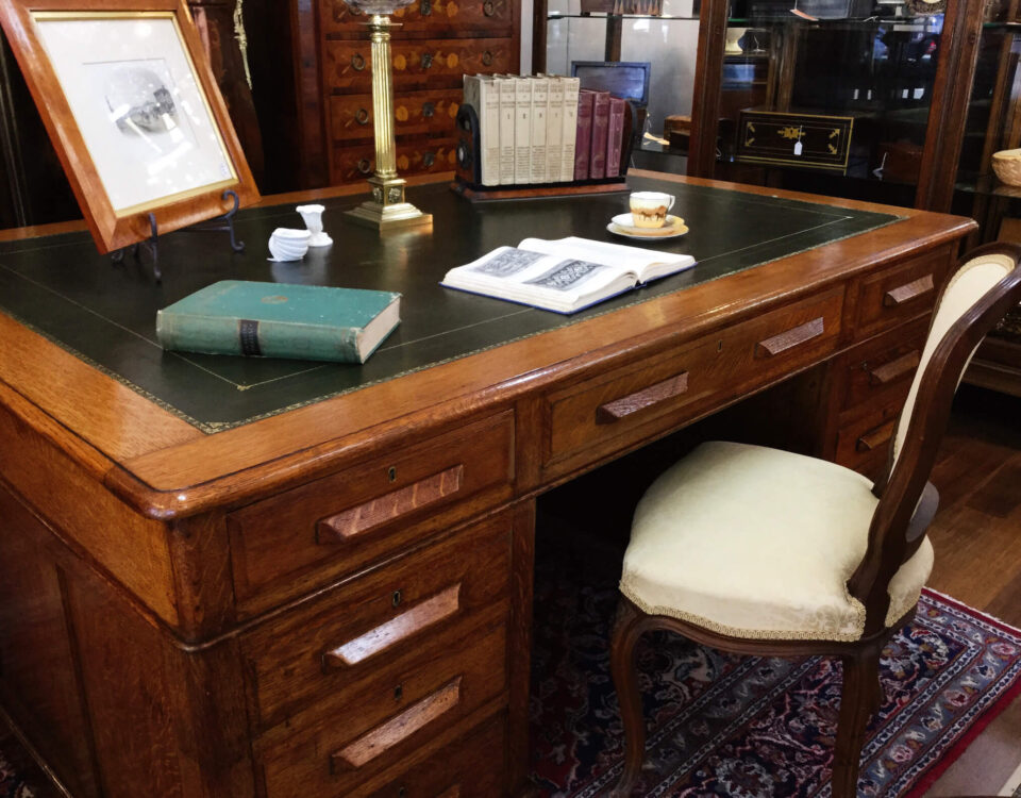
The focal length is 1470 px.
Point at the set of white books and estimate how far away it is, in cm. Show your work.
Position in the image: (524, 127)
Edge pixels: (501, 75), (549, 182)
Apparent size = sqrt((549 - 501)**2 + (182 - 75)**2) = 117 px
True size ~ 22.3 cm
Depth = focal length * true size / apparent size = 1470 * 22.3 / 117 = 280.2 cm
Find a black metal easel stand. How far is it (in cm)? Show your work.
Position in the image: (201, 228)
Edge pixels: (113, 260), (236, 213)
Apparent size = sqrt((236 - 113)**2 + (260 - 213)**2) = 132 px
True size ~ 21.3 cm
Depth = focal length * true size / apparent size = 1470 * 21.3 / 132 = 237.2 cm
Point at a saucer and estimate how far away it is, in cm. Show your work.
Position in the image: (647, 232)
Edge pixels: (606, 227), (687, 230)
Apparent size = sqrt((687 - 606)**2 + (230 - 227)**2) = 81 px
True size ~ 13.9 cm
Depth = focal length * true size / apparent size = 1470 * 13.9 / 81 = 252.3 cm
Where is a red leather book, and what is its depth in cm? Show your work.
Position in the image: (583, 133)
Edge pixels: (580, 179), (586, 89)
Apparent size = sqrt((586 - 580)**2 + (179 - 89)**2) = 90 px
True size ~ 17.4 cm
Depth = focal length * true size / apparent size = 1470 * 17.4 / 90 = 284.2 cm
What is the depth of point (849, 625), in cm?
208.0
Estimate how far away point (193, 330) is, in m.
1.93
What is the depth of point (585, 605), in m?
2.83
